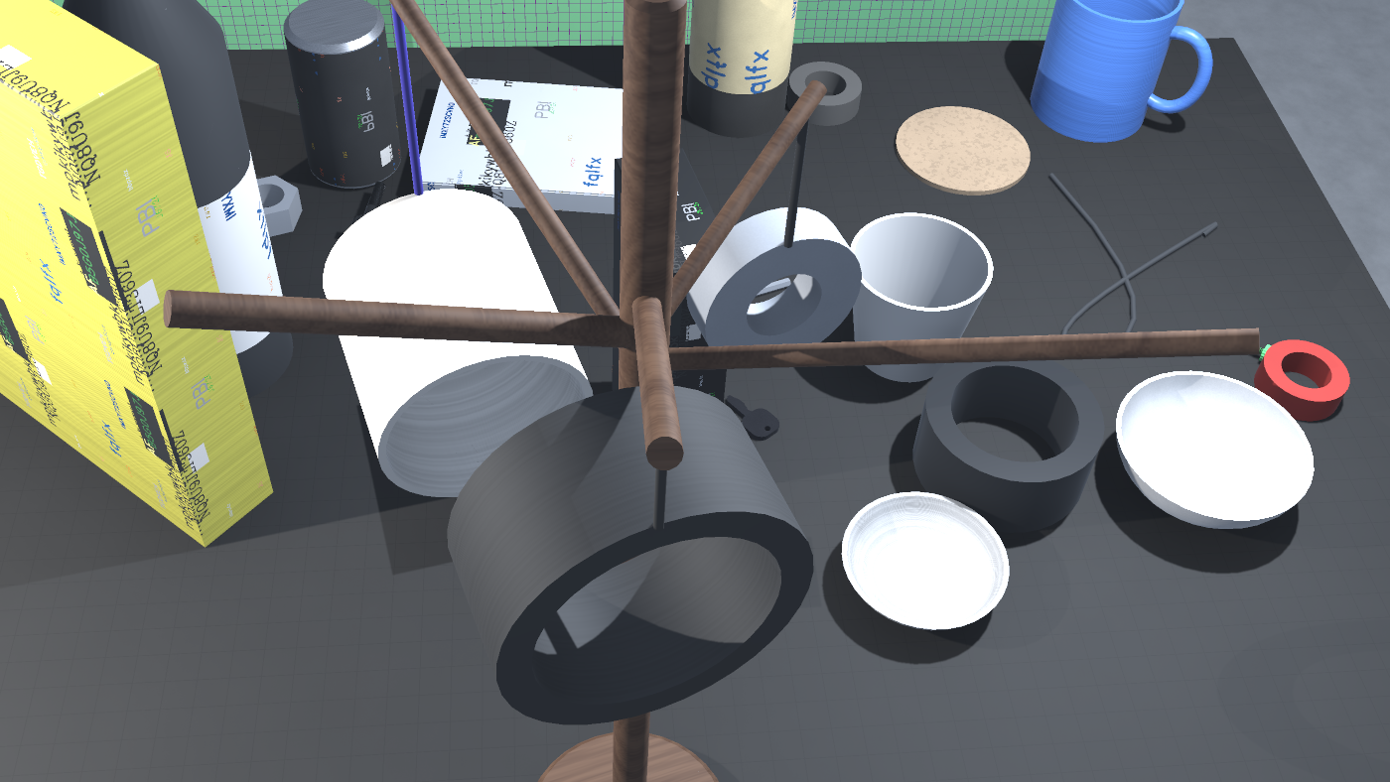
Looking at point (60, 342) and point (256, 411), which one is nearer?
point (60, 342)

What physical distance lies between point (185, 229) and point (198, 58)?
10.5 cm

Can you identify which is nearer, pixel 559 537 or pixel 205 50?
pixel 559 537

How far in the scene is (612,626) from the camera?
0.458 metres

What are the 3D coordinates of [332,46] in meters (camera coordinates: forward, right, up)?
(0.954, -0.237, 0.225)

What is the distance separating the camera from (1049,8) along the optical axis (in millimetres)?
1478

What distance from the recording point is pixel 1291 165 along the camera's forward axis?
3.658ft

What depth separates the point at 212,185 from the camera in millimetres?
790

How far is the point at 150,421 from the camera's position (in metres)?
0.760

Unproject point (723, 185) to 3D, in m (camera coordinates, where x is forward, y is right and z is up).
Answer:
(1.067, 0.021, 0.150)

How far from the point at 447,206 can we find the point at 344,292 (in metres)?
0.051

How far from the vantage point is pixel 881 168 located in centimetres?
108.9

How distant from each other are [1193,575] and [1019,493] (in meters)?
0.116

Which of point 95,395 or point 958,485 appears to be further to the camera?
point 958,485

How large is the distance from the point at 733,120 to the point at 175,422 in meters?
0.499

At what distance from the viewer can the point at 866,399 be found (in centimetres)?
93.3

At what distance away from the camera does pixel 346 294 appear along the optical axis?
554mm
